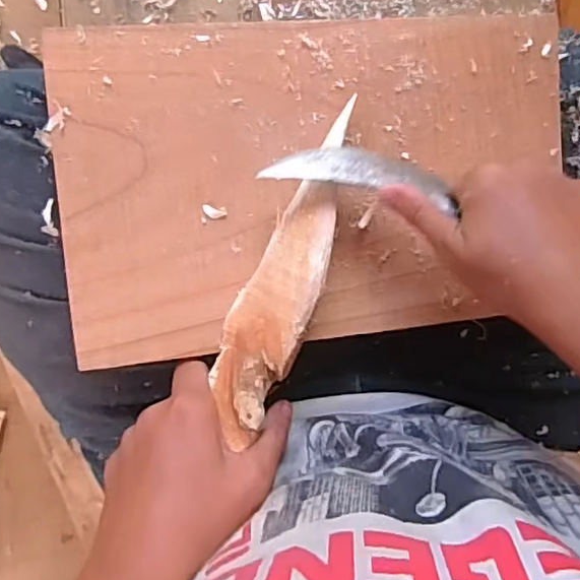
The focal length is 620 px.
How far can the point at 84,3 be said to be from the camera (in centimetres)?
59.4

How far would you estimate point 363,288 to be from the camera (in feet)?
1.347

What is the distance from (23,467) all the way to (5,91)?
41.5 cm

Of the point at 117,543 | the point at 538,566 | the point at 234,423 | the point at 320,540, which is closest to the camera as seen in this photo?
the point at 538,566

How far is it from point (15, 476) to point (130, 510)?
37.1cm

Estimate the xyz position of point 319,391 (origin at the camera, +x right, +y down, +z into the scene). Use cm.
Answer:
(2.2, 6.9, 45.9)

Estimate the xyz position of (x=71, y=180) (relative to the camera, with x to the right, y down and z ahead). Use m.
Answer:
(-0.130, -0.067, 0.371)

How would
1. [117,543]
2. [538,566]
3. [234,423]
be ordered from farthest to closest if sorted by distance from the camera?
[234,423]
[117,543]
[538,566]

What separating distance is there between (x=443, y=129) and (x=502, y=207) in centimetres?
10.0

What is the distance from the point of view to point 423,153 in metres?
0.395

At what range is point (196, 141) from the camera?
1.229 ft

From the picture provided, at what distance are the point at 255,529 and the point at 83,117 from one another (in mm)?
247

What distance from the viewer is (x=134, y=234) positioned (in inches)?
15.10

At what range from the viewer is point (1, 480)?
666mm

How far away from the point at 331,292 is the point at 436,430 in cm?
10.9

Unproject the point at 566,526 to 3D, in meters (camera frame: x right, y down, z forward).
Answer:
(0.138, 0.115, 0.324)

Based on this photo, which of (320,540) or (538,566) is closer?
(538,566)

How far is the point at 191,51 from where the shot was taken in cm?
36.1

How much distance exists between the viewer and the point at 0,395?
2.132ft

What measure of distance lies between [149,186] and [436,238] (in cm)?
17.5

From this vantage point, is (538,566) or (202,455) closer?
(538,566)

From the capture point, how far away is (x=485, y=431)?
1.323 ft

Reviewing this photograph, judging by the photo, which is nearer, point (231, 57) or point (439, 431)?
point (231, 57)
